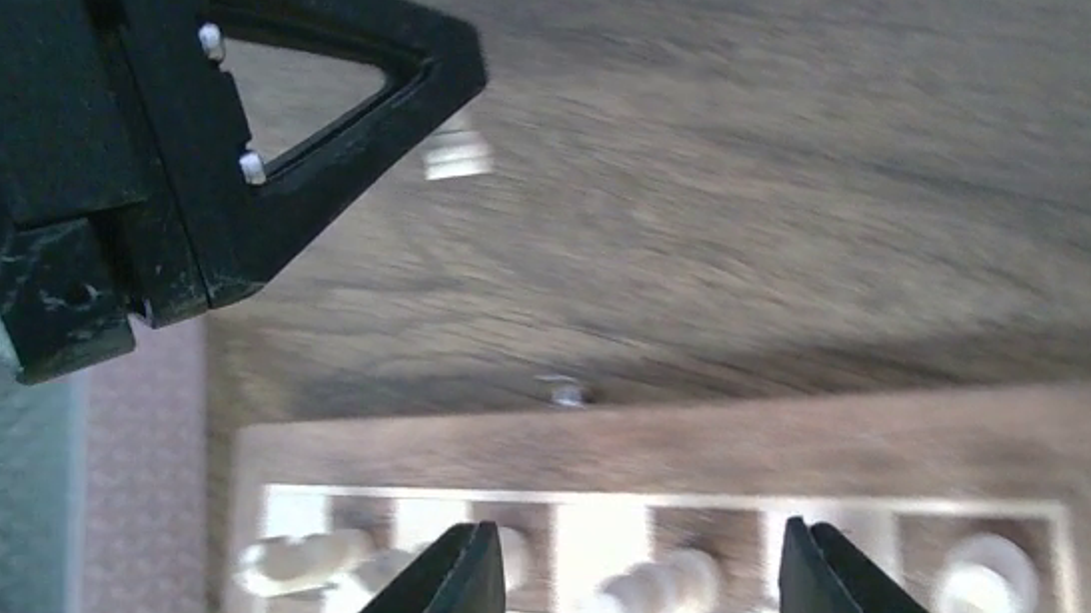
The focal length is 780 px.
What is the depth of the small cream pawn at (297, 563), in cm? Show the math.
True span ≈ 3.9 cm
Edge pixels: (237, 571), (368, 555)
Span in pixels = √((368 − 237)² + (571 − 555)²) = 132 px
Distance from the camera = focal length × true span / span in pixels = 780 × 3.9 / 132 = 23.0 cm
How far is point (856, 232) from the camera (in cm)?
21.0
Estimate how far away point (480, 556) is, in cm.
8.7
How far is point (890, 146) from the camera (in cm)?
20.9
